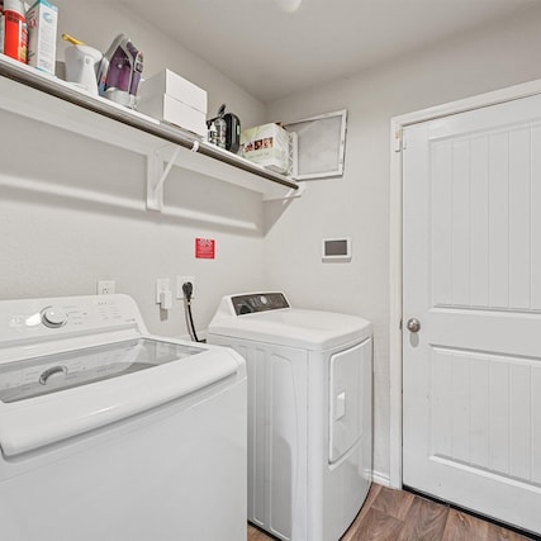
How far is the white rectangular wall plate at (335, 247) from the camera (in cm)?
218.5
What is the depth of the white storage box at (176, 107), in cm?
146.0
